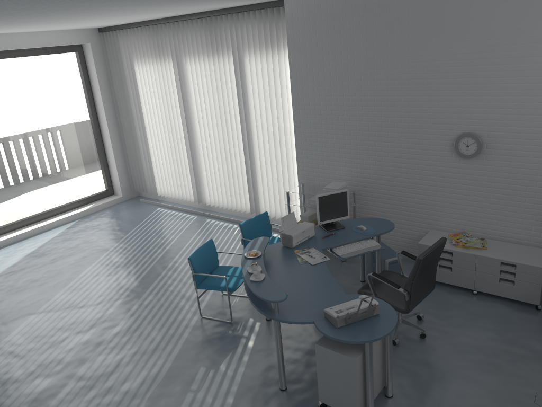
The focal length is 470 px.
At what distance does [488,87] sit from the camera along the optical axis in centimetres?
470

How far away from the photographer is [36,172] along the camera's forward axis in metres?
8.17

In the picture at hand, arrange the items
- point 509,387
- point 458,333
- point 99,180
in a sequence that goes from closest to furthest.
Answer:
point 509,387, point 458,333, point 99,180

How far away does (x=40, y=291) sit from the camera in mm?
6010

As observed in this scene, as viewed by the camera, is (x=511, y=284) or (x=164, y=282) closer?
(x=511, y=284)

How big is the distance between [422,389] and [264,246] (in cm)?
183

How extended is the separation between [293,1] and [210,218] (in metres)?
3.71

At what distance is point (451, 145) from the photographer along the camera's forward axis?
201 inches

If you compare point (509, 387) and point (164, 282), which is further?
point (164, 282)

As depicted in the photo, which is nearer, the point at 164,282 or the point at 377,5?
the point at 377,5

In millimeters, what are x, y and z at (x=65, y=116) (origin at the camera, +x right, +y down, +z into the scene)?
(-3697, -1556, 8439)

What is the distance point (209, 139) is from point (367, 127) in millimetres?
2796

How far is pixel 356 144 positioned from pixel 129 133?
4.82 m

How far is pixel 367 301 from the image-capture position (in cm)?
360

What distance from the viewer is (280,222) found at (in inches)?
289

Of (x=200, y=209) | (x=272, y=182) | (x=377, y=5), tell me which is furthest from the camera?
(x=200, y=209)

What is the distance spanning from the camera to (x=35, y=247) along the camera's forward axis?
7.41m

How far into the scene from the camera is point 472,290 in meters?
5.09

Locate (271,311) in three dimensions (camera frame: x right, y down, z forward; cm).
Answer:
(1, 85, 368)

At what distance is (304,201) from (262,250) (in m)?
2.01

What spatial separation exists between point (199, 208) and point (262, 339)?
4.19 metres

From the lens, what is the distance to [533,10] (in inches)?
168

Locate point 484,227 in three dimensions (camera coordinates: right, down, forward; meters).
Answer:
(2.35, 0.27, 5.18)
